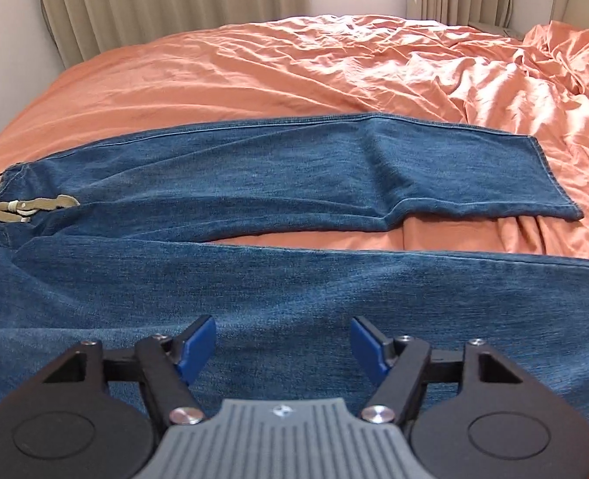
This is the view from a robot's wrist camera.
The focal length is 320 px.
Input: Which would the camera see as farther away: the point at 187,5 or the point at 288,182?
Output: Of the point at 187,5 and the point at 288,182, the camera is farther from the point at 187,5.
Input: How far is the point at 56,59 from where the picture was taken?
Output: From the look of it, the point at 56,59 is 1359 mm from the camera.
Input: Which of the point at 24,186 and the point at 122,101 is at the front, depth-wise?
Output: The nearer to the camera, of the point at 24,186 and the point at 122,101, is the point at 24,186.
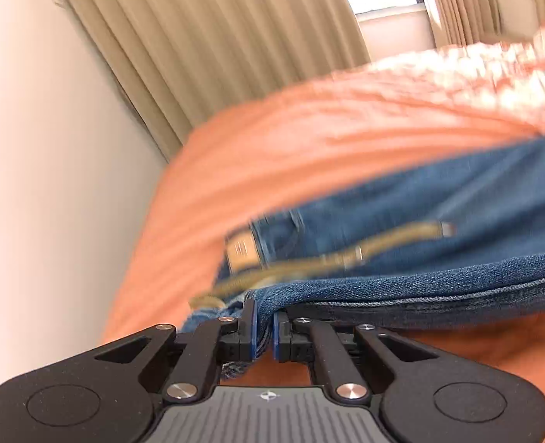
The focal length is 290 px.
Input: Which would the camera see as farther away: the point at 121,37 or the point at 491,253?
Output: Of the point at 121,37 and the point at 491,253, the camera is farther from the point at 121,37.
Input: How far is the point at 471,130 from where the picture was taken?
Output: From the look of it, the point at 471,130 is 500 mm from the camera.
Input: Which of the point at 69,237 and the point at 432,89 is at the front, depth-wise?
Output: The nearer to the camera, of the point at 69,237 and the point at 432,89, is the point at 432,89.
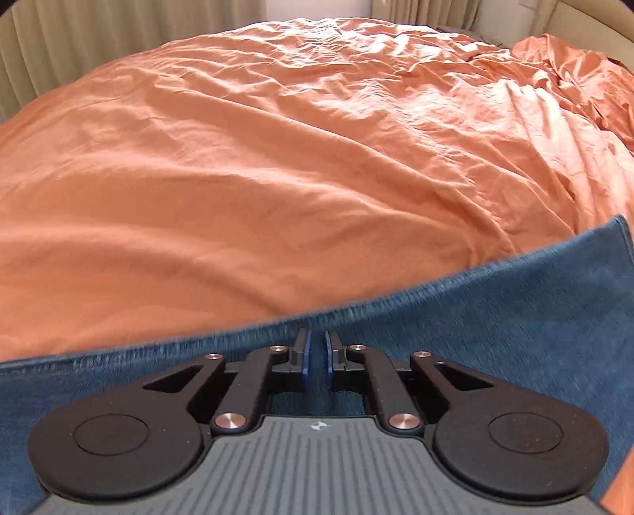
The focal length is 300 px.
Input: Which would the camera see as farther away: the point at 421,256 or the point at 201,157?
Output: Of the point at 421,256 and the point at 201,157, the camera is farther from the point at 201,157.
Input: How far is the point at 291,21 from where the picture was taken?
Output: From the look of it, the point at 291,21 is 550 mm from the camera.
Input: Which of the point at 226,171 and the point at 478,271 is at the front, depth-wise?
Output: The nearer to the camera, of the point at 226,171 and the point at 478,271, is the point at 478,271.
